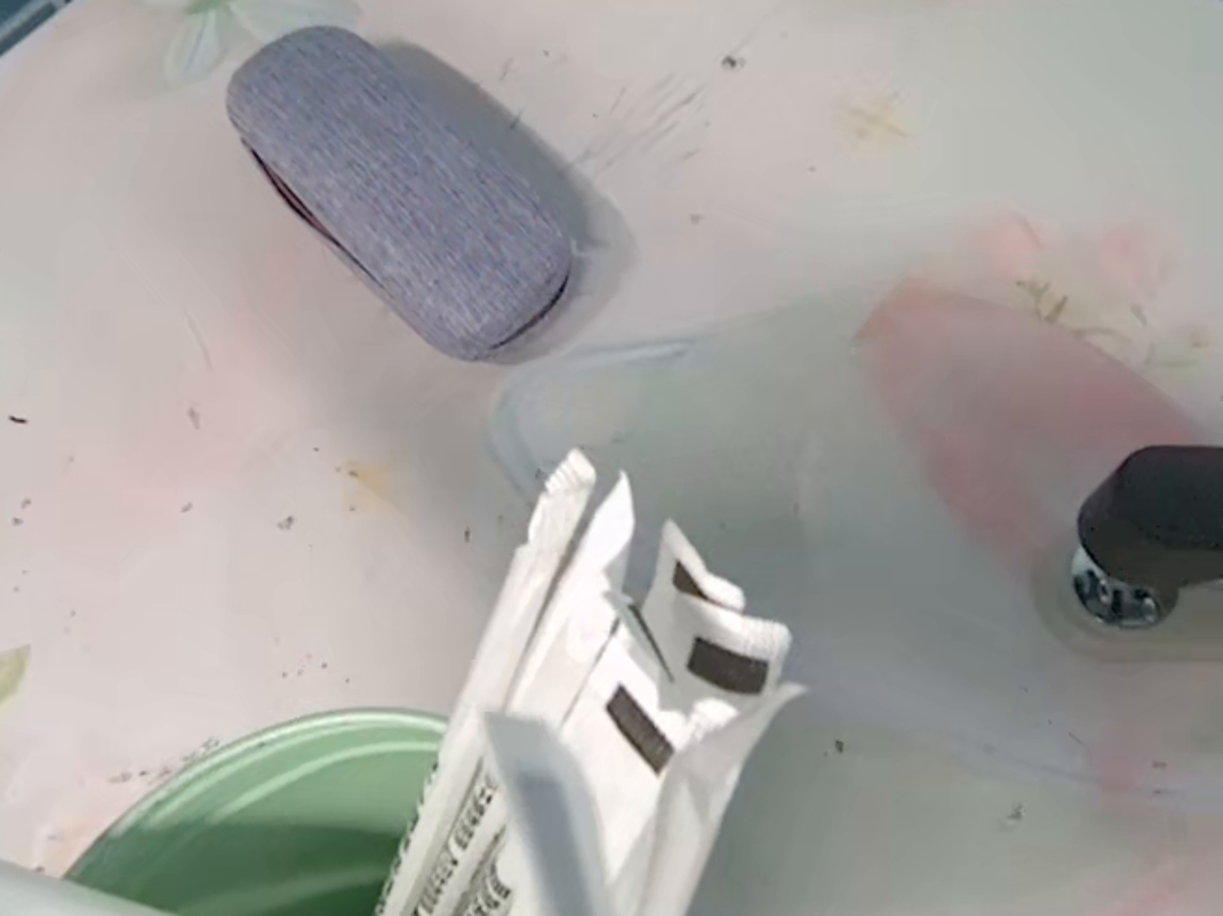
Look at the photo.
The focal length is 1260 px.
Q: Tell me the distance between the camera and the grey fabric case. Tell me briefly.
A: 42.3 centimeters.
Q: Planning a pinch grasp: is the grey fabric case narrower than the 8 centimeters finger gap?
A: Yes
